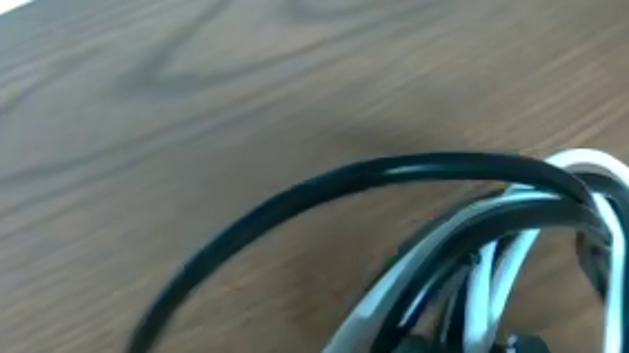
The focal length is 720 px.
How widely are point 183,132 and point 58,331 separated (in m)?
0.112

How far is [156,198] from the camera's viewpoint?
0.387m

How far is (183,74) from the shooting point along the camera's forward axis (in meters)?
0.424

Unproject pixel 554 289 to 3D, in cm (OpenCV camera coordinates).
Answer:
(10.7, 5.1, 31.4)

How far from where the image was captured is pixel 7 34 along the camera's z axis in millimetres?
469

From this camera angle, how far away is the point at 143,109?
41.9 centimetres

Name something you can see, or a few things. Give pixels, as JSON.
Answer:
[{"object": "black cable", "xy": [314, 194]}, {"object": "cables", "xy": [614, 223]}]

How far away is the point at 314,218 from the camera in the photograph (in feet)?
1.183

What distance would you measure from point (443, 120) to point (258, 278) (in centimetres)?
11.9

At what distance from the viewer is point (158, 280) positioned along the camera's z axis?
36.4 centimetres

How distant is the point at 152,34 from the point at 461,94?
0.187m

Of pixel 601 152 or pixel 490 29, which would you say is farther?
pixel 490 29

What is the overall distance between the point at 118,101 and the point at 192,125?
4.8 centimetres

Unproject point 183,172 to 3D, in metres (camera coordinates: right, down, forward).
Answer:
(-0.064, -0.003, 0.392)

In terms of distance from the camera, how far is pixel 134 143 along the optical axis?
1.340 ft

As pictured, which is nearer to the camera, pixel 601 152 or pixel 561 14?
pixel 601 152

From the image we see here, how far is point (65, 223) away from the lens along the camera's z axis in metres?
0.392

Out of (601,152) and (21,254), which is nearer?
(601,152)
